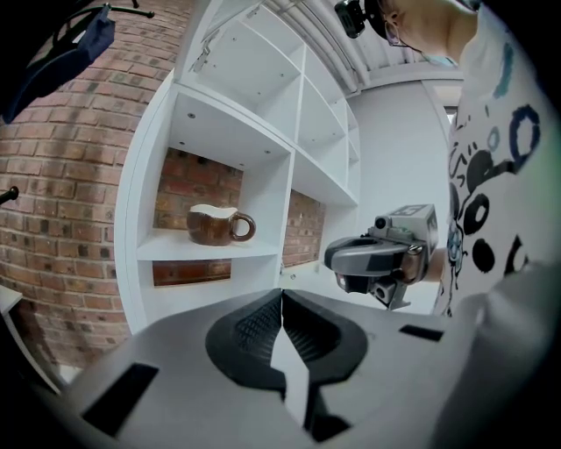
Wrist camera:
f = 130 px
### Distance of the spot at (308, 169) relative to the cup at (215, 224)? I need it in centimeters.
34 cm

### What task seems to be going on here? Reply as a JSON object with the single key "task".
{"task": "using a gripper to reach toward a mug on a shelf"}

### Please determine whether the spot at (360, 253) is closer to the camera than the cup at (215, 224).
yes

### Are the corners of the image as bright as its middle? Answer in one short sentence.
No, the corners are dark, as if seen through a round wide-angle lens.

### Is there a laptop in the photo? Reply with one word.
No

